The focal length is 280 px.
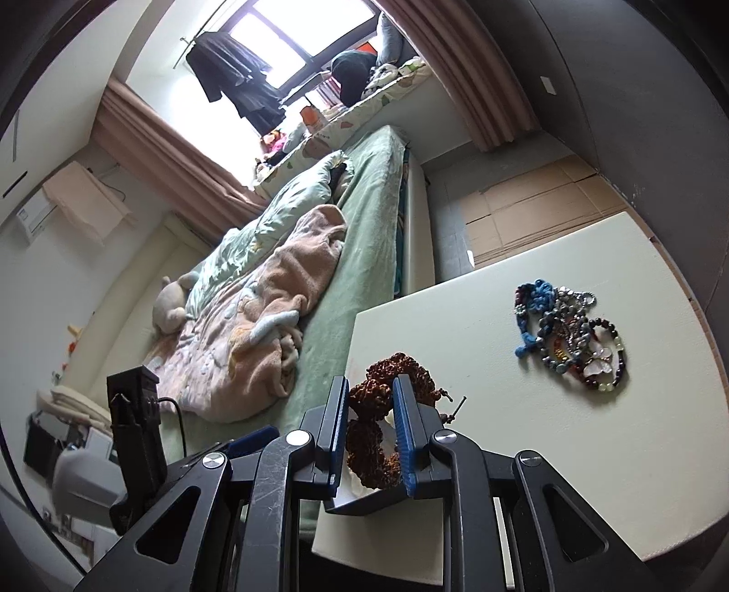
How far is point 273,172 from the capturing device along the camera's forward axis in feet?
5.786

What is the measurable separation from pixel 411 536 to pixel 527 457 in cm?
21.3

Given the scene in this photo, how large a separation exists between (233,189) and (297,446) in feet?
7.258

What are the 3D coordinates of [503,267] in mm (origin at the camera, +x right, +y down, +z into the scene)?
(171, -59, 325)

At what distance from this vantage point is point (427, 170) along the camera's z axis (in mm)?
1596

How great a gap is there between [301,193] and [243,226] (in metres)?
1.391

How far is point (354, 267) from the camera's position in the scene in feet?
1.867

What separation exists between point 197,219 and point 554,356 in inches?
100.05

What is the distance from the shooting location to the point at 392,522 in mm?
218

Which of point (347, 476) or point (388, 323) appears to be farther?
point (388, 323)

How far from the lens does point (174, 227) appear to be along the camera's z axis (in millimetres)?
2006

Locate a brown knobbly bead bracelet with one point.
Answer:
(392, 369)

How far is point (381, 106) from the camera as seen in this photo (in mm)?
1314

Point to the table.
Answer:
[592, 456]

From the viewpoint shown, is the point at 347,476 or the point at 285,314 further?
the point at 285,314

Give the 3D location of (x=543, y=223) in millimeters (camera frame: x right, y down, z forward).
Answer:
(651, -334, 857)

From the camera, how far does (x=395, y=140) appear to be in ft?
3.913

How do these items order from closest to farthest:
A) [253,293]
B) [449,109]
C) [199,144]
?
[253,293] < [449,109] < [199,144]

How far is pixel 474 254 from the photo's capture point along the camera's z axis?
1.011 metres
